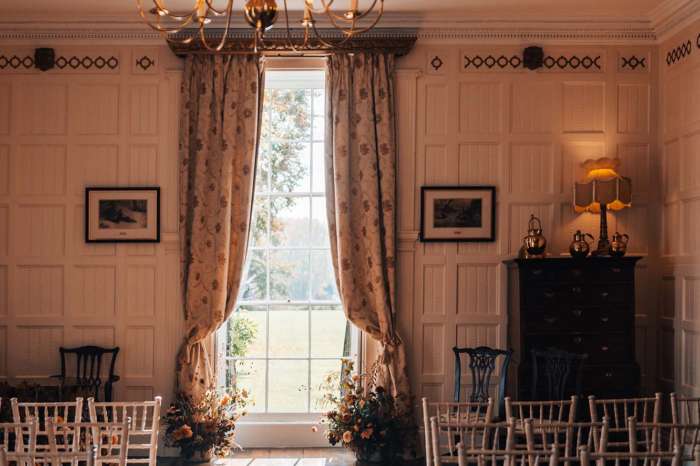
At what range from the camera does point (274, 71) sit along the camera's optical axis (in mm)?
7410

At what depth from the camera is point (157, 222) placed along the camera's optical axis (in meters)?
7.07

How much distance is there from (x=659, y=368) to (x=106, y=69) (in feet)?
18.3

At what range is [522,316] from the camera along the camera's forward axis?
262 inches

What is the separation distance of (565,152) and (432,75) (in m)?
1.38

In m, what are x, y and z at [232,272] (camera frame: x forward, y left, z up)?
(7.07, 1.04, -0.35)

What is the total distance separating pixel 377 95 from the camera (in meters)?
7.17

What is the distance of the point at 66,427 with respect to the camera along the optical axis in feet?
11.5

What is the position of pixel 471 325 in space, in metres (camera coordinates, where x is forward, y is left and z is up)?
(7.22, -1.07, -0.82)

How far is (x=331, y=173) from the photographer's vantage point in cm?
716

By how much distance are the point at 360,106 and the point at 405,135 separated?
1.62 feet

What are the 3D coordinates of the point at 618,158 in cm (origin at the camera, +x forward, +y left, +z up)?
(726, -235, 65)

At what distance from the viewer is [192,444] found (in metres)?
6.65

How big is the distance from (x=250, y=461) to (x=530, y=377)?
2441 millimetres

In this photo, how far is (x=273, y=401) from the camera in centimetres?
743

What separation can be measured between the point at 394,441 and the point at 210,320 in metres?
1.87

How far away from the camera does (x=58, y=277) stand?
705cm

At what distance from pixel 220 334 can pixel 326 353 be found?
991mm
